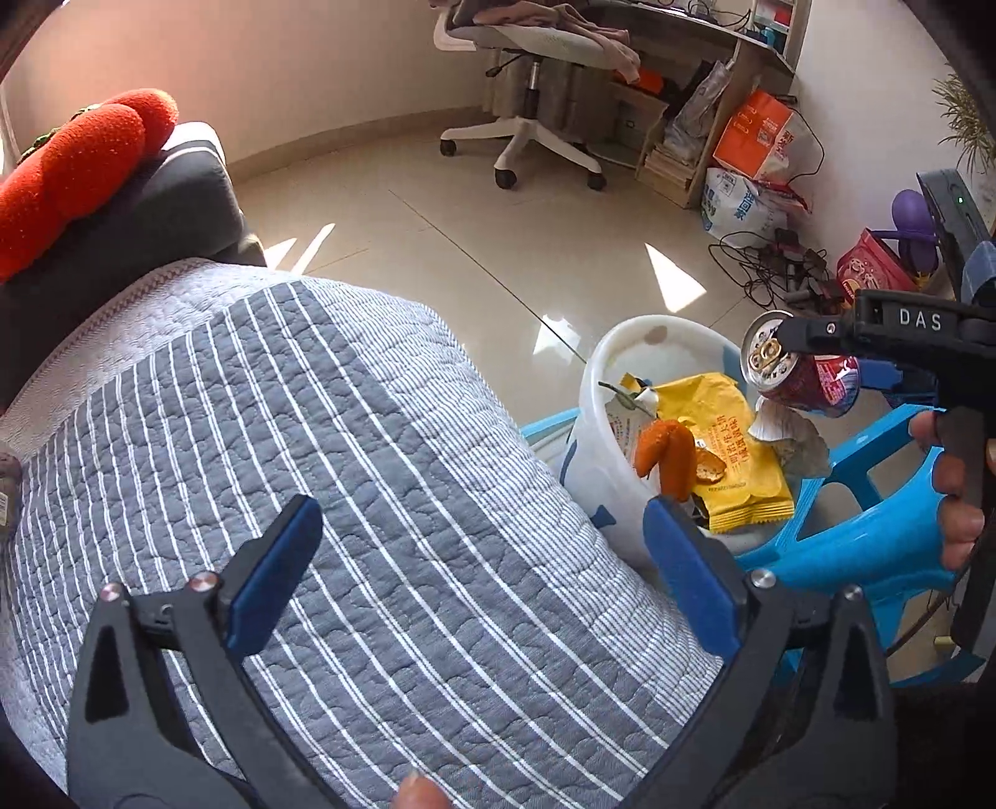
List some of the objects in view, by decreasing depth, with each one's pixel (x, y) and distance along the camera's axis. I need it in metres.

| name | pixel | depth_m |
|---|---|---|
| white plastic bag | [735, 211] | 0.926 |
| white trash bin | [659, 350] | 0.291 |
| yellow snack packet | [753, 489] | 0.177 |

